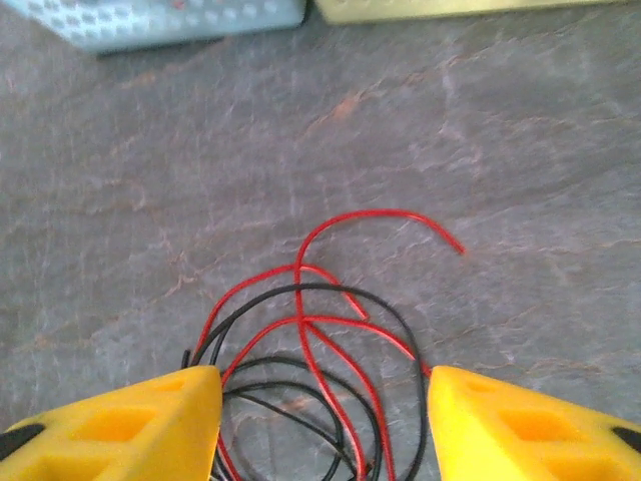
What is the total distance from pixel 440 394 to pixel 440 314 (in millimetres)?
124

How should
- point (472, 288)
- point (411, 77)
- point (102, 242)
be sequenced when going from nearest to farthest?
point (472, 288)
point (411, 77)
point (102, 242)

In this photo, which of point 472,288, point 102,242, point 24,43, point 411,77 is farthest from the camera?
point 24,43

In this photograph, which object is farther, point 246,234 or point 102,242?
point 102,242

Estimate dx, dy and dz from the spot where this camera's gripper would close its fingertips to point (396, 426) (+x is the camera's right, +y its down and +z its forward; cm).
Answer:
(3.6, 6.1, 10.6)

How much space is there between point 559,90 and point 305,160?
0.476ft

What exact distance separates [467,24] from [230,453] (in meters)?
0.284

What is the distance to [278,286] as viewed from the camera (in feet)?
0.766

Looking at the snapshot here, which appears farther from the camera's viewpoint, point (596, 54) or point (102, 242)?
point (102, 242)

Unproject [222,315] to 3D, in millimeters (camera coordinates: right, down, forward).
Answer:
(-63, 48, 240)

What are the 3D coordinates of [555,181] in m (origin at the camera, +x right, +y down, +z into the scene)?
(0.118, -0.028, 0.199)

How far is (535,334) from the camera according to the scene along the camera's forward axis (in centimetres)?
18.9

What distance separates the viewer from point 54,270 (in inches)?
11.36

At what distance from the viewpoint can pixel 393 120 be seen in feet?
0.760

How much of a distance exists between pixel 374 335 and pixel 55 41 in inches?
14.44

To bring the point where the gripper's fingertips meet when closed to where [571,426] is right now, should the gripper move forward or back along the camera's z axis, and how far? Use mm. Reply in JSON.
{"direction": "back", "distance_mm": 29}

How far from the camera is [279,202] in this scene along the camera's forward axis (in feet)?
0.799

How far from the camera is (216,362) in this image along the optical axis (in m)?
0.236

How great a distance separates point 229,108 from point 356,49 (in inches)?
3.66

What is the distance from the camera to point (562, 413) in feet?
0.222

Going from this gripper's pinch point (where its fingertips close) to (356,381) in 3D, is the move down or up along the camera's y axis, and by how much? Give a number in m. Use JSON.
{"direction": "down", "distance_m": 0.042}

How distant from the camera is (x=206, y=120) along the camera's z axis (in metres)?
0.273

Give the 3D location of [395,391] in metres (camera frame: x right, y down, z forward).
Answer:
(0.037, 0.080, 0.203)

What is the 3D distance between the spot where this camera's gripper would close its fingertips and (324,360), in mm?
128

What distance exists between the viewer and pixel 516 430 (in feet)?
0.235

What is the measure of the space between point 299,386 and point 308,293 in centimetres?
5.1

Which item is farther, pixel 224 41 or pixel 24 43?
pixel 24 43
